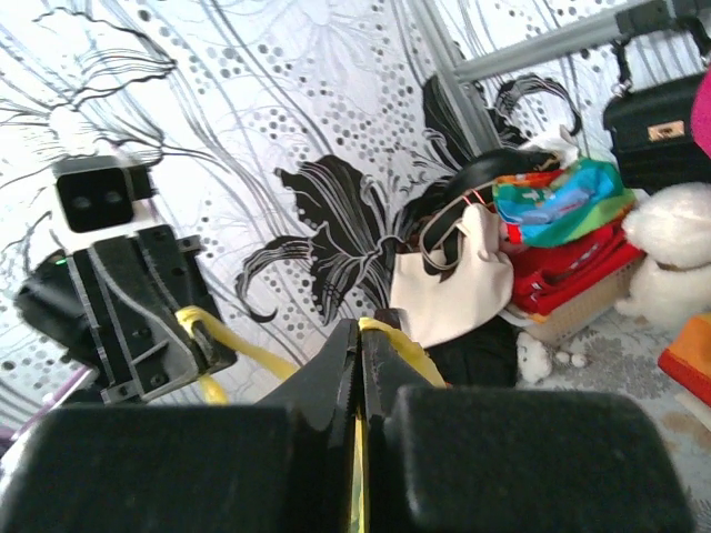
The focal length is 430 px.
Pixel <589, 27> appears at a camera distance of 588 mm.
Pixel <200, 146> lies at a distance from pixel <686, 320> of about 785 mm.
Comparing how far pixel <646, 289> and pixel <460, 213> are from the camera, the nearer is pixel <646, 289>.
